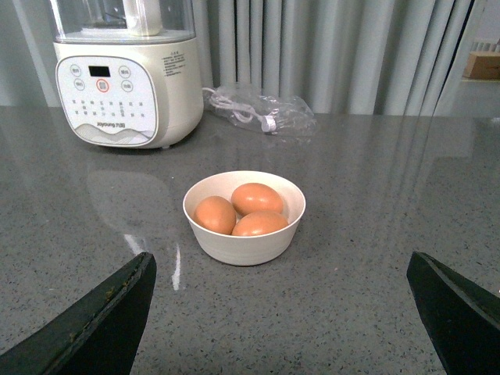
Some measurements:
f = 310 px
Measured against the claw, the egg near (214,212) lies left.
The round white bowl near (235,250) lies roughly one hundred seventy-four millimetres from the fingertips.
